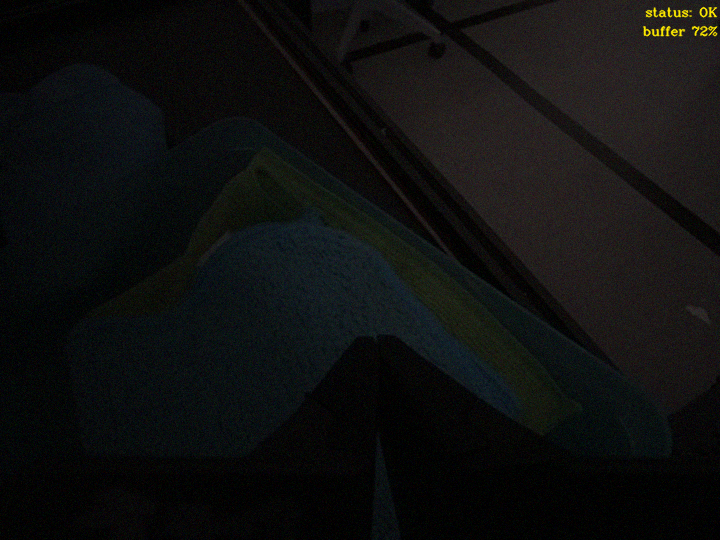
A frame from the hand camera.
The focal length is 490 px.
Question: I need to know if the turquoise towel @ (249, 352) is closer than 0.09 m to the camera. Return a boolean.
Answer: False

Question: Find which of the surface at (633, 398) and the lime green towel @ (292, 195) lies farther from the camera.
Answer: The lime green towel @ (292, 195).

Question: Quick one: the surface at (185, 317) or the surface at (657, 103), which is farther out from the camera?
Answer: The surface at (657, 103).

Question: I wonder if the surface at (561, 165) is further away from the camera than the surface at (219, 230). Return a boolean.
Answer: True

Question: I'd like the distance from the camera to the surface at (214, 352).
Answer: 0.204 m.

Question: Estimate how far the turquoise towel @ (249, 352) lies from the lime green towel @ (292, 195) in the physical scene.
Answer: 0.086 m.

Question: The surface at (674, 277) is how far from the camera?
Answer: 1.335 m.

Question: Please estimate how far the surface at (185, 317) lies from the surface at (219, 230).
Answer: 0.052 m.

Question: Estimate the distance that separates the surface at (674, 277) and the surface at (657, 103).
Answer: 0.784 m.

